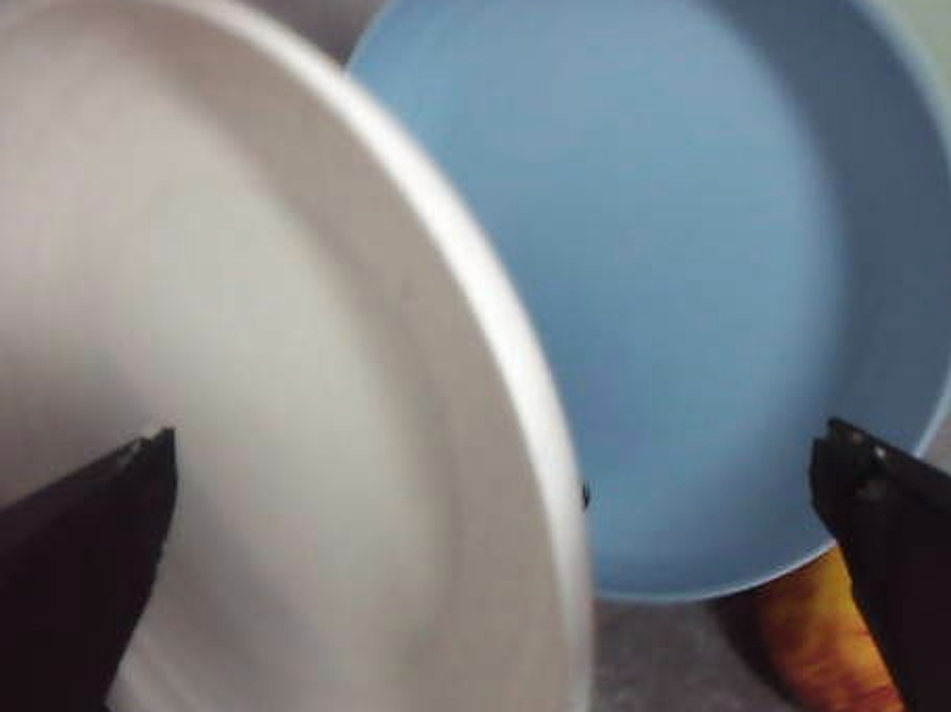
How far would the fingers have to move in a straight line to touch the plate near [235, 368]? -> The fingertips are 10.0 centimeters from the plate near [235, 368].
